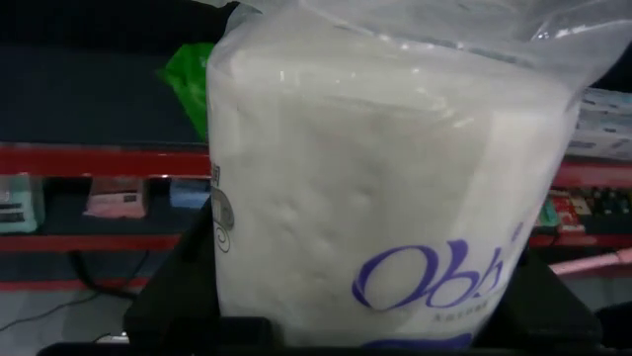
Tell me which of point (x=89, y=330) and point (x=65, y=133) sits nearer to the lens. point (x=65, y=133)
How much distance separates the camera from point (x=89, y=63)? (in cm) 40.8
From where this photo was taken, how far away is point (x=22, y=305)? (in cm) 106.2
